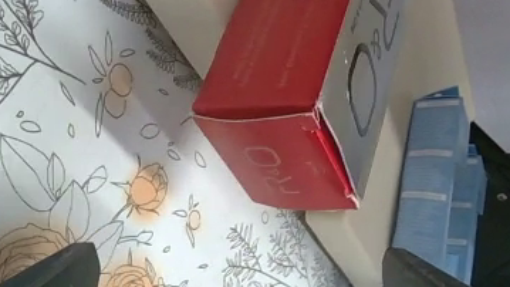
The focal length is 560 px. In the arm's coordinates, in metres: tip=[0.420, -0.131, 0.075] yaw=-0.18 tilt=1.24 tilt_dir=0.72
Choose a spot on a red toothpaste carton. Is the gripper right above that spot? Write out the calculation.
Red toothpaste carton: pixel (290, 105)
Spot straight below the gripper: (95, 246)
Gap right in the picture: about 0.003 m
Gap up in the picture: about 0.040 m
Picture right, in the arm's axes = (cos(yaw), sin(yaw)) = (cos(-0.18), sin(-0.18)) = (0.984, -0.179)
Picture up, in the arm's axes = (-sin(yaw), cos(yaw)) = (0.179, 0.984)
Move = gap right * picture right + gap up * picture up = 0.003 * (0.984, -0.179) + 0.040 * (0.179, 0.984) = (0.010, 0.039) m
Goal = tip + move = (0.420, -0.131) + (0.010, 0.039) = (0.430, -0.092) m
Length of the move = sqrt(0.010^2 + 0.039^2) = 0.040 m
Lined up (within 0.02 m)? 0.040 >= 0.02, so no
